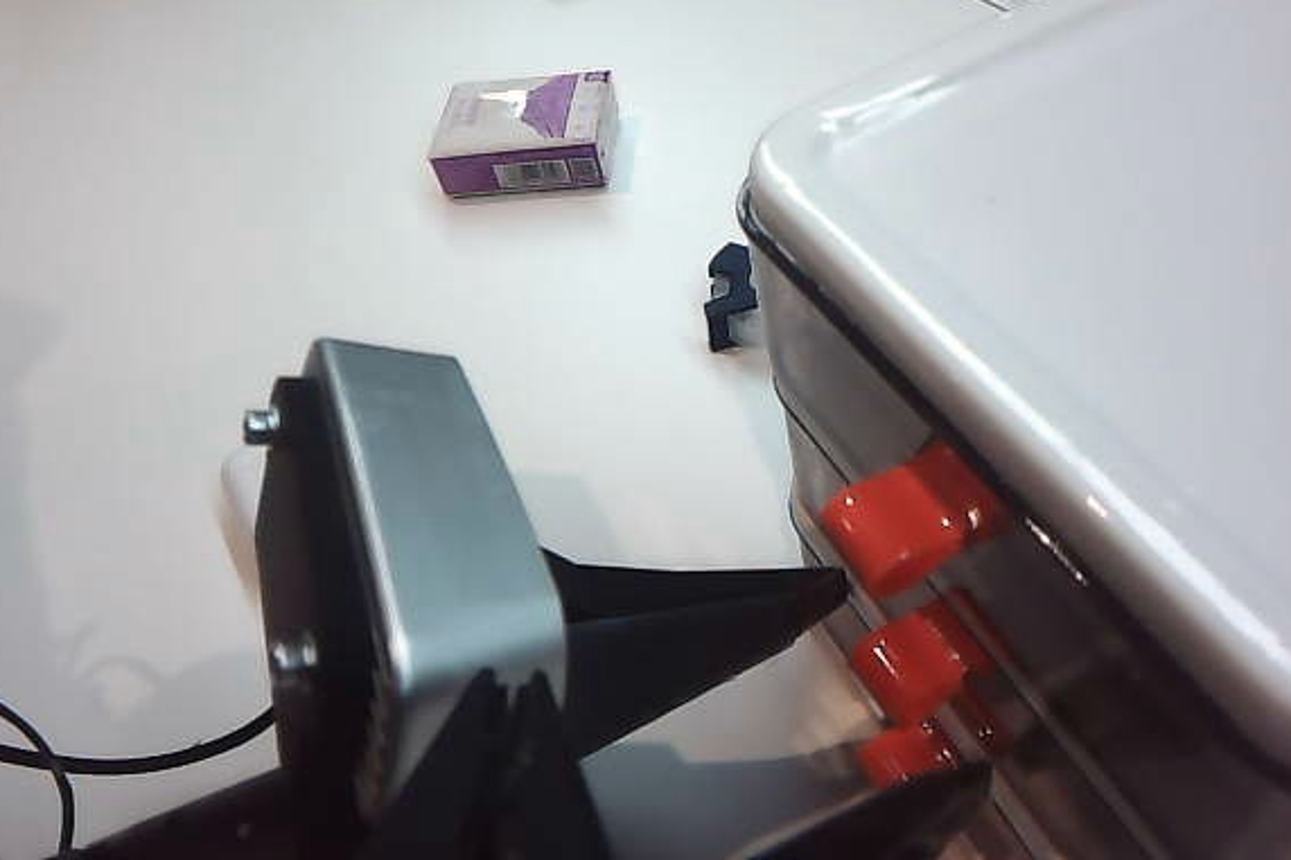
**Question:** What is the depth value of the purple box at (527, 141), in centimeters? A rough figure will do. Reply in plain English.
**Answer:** The camera sees the purple box at (527, 141) at a depth of 44 cm.

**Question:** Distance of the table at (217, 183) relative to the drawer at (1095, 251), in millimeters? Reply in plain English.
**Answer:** The straight-line distance between the drawer at (1095, 251) and the table at (217, 183) is 449 mm.

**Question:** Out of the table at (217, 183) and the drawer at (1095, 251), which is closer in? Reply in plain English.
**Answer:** When the table at (217, 183) and the drawer at (1095, 251) are compared by distance to the camera, the closer is the drawer.

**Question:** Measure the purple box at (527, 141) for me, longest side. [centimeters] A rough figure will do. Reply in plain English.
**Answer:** Measured end to end, the purple box at (527, 141) is approximately 8 cm.

